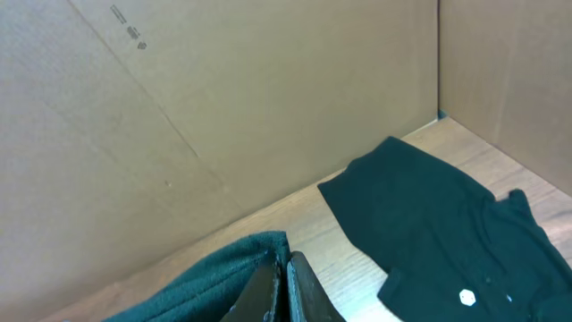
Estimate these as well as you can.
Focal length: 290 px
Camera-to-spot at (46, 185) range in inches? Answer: 23.8 in
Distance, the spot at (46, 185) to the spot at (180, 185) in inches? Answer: 10.6 in
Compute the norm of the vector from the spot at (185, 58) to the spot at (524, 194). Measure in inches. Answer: 29.5 in
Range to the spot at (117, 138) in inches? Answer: 23.5 in
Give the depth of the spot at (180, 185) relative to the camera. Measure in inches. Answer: 28.6 in
